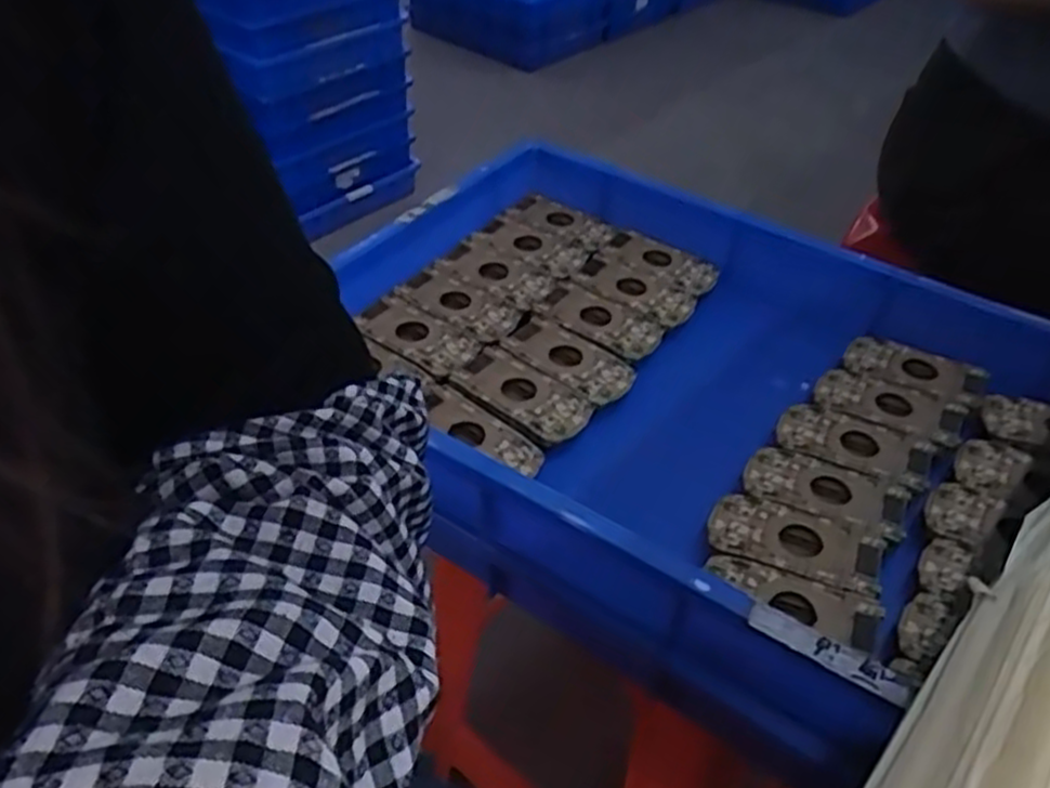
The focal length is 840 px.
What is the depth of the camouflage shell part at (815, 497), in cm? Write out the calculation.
Opposite edges: (746, 464), (904, 516)
Actual span ≈ 10.4 cm
Span in pixels = √((904 - 746)² + (516 - 464)²) = 166 px
Depth = focal length × actual span / span in pixels = 840 × 10.4 / 166 = 52.6 cm
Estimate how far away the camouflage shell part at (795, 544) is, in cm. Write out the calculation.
Opposite edges: (710, 516), (880, 567)
Actual span ≈ 10.4 cm
Span in pixels = √((880 - 710)² + (567 - 516)²) = 177 px
Depth = focal length × actual span / span in pixels = 840 × 10.4 / 177 = 49.4 cm
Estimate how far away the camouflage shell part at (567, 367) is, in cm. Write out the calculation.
Opposite edges: (518, 327), (625, 393)
Actual span ≈ 9.1 cm
Span in pixels = √((625 - 518)² + (393 - 327)²) = 126 px
Depth = focal length × actual span / span in pixels = 840 × 9.1 / 126 = 60.7 cm
